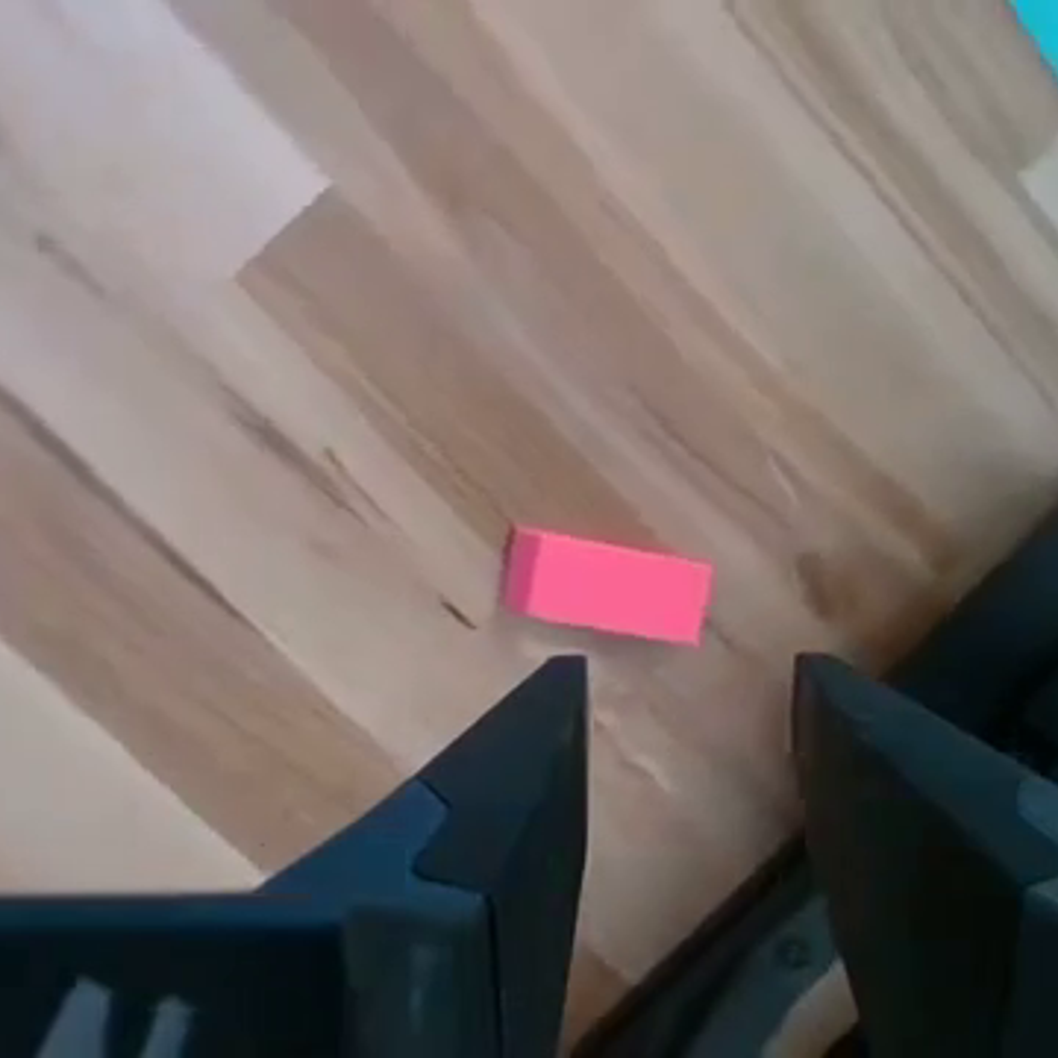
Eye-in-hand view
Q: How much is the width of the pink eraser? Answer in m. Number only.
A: 0.022
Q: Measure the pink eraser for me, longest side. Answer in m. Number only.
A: 0.052
